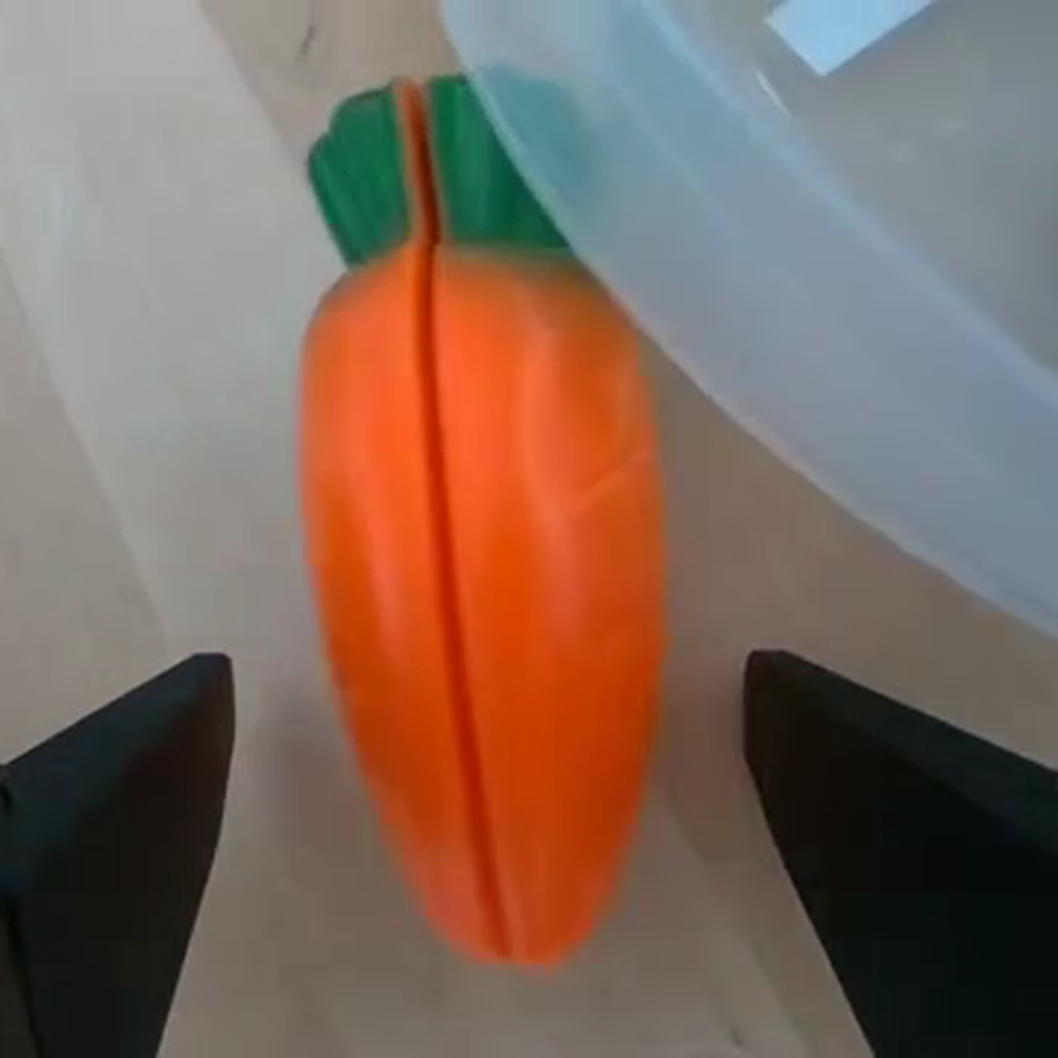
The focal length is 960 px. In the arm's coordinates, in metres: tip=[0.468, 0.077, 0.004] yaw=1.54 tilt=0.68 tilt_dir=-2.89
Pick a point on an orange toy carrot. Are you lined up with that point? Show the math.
Orange toy carrot: at (483, 524)
Spot straight below the gripper: (498, 704)
Offset right in the image ≈ 0.004 m
Offset up in the image ≈ 0.013 m
Image right, in the arm's axes = (cos(yaw), sin(yaw)) = (cos(1.54), sin(1.54)) = (0.031, 1.000)
Image up, in the arm's axes = (-sin(yaw), cos(yaw)) = (-1.000, 0.031)
Move = offset right × image right + offset up × image up = 0.004 × (0.031, 1.000) + 0.013 × (-1.000, 0.031) = (-0.013, 0.004) m
Target = tip + move = (0.468, 0.077) + (-0.013, 0.004) = (0.455, 0.081) m
Length of the move = √((-0.013)² + 0.004²) = 0.014 m
Lined up (within 0.02 m)? 0.014 < 0.02, so yes
